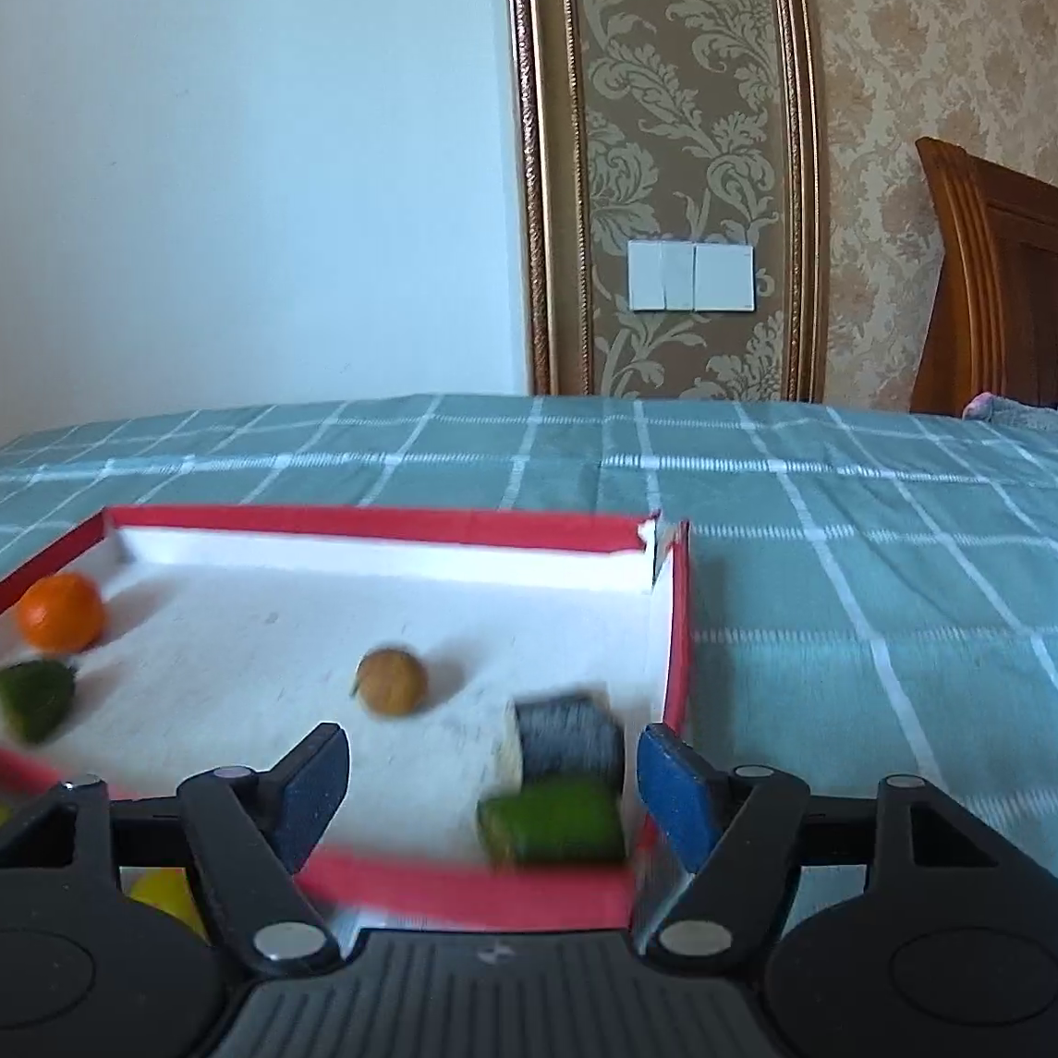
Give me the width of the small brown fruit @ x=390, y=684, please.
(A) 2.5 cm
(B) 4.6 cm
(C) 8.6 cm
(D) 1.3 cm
A

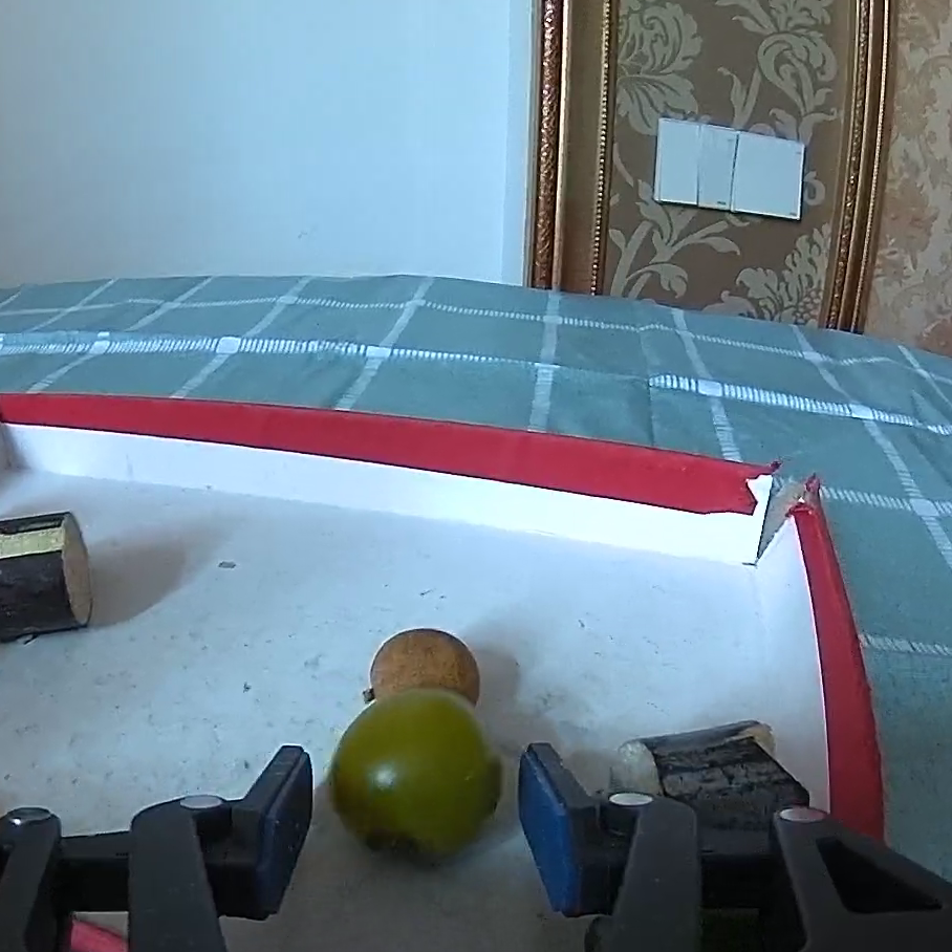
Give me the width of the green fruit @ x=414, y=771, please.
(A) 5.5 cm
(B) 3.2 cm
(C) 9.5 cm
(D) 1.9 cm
B

